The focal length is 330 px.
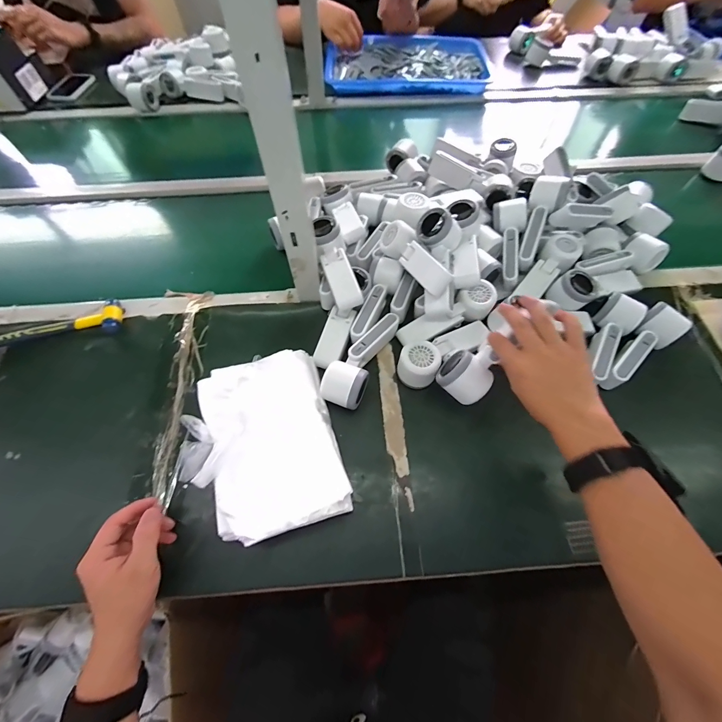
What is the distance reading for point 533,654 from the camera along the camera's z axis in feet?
2.106

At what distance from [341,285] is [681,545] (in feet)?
1.477

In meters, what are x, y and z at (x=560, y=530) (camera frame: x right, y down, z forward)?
(0.254, 0.216, 0.424)

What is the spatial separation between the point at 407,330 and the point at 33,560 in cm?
77.8

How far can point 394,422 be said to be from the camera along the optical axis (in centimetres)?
47.6

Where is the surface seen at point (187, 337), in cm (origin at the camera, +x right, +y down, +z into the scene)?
(-28.1, -3.8, 53.9)

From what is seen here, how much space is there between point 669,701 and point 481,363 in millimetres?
315

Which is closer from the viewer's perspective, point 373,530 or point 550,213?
point 373,530

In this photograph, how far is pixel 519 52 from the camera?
1.055m

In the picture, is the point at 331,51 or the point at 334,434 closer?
the point at 334,434

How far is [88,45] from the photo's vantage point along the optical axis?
101.8 centimetres

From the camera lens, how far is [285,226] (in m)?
0.433

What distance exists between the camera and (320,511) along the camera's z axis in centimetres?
37.9

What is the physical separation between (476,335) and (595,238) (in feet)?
1.003

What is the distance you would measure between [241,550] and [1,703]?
729mm

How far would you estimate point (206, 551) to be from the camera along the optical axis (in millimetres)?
395

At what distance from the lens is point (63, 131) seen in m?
0.968

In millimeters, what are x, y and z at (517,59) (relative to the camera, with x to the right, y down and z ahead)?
(501, -964, 1067)

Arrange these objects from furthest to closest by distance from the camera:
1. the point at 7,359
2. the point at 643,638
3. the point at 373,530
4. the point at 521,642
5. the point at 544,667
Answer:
the point at 521,642 → the point at 544,667 → the point at 7,359 → the point at 373,530 → the point at 643,638

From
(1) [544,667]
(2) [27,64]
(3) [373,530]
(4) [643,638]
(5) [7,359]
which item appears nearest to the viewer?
(4) [643,638]

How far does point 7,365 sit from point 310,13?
0.957m

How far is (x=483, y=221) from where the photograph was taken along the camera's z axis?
1.981 feet
